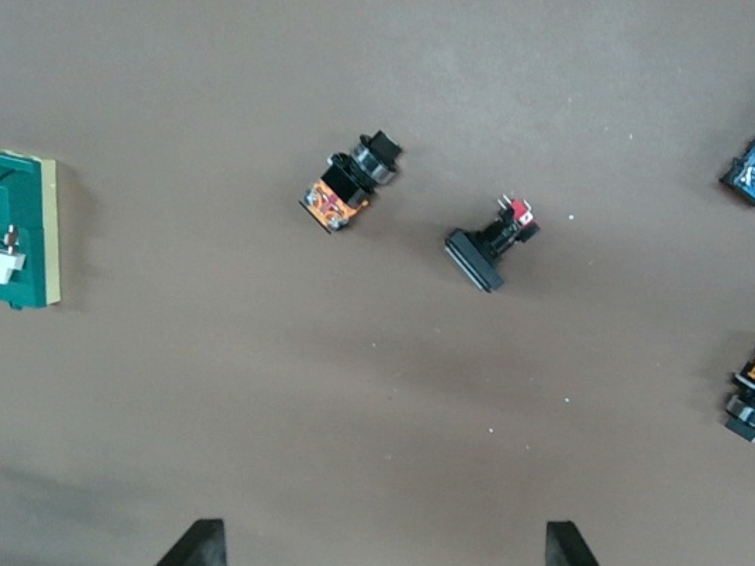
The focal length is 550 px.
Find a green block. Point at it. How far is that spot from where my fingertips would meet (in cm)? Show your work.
Where the fingertips would meet: pixel (384, 541), depth: about 16.4 cm
Green block: pixel (9, 187), depth: about 39.9 cm
Forward = object depth - fingertip depth = 39.9 - 16.4 = 23.5 cm
Right of the fingertips: about -29.2 cm
Down from the fingertips: about -17.3 cm
Distance = sqrt(forward^2 + right^2 + down^2) = sqrt(23.5^2 + (-29.2)^2 + (-17.3)^2) = 41.3 cm
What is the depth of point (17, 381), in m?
0.510
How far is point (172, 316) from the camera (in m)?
0.466
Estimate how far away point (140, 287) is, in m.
0.461
